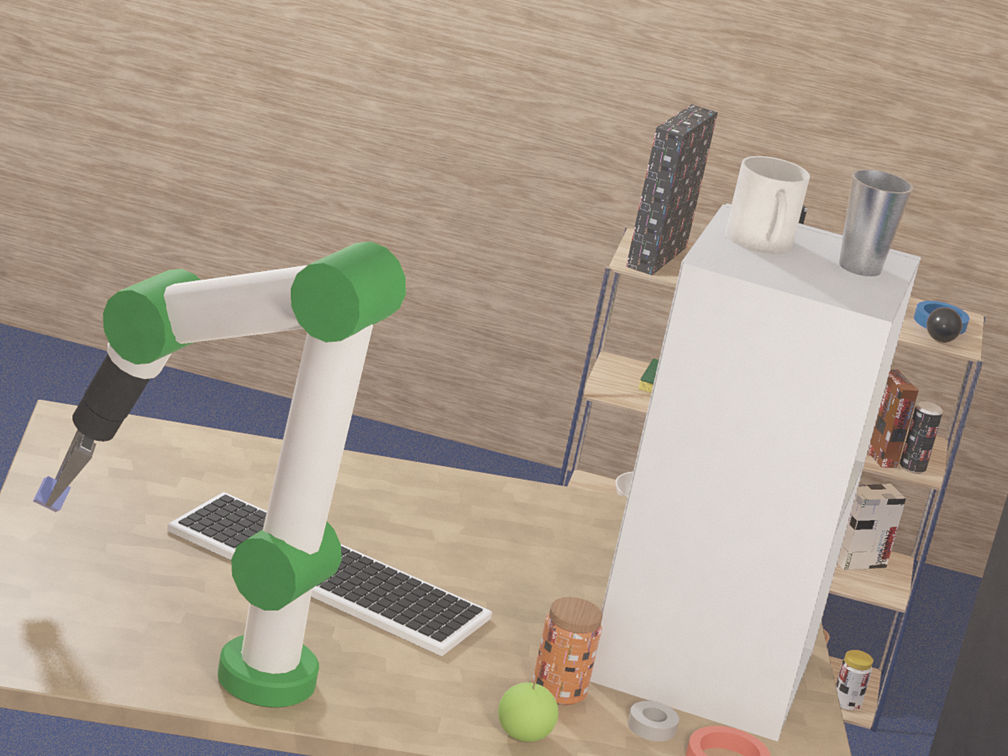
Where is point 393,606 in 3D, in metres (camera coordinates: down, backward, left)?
(0.297, -3.211, 0.144)

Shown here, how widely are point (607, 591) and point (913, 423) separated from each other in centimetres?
175.0

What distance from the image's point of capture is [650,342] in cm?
558.9

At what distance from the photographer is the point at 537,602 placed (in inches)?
130.79

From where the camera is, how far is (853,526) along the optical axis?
16.093ft

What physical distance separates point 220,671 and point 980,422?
2.888 m

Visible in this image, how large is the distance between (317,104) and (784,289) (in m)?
2.780

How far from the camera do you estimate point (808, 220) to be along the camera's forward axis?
17.731ft

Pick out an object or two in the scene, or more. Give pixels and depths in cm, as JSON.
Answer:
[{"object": "mug", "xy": [767, 204], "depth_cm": 297.9}]

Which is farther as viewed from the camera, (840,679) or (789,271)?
(840,679)

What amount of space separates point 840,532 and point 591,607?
0.377m

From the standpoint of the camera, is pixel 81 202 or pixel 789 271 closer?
pixel 789 271

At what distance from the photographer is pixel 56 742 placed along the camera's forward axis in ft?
14.432

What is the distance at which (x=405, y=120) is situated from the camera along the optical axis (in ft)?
18.065

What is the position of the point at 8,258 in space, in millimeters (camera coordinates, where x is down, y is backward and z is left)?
(-284, -5840, 1173)

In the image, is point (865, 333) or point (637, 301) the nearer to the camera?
point (865, 333)

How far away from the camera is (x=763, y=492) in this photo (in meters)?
2.998

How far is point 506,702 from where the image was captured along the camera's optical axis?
298.7 cm
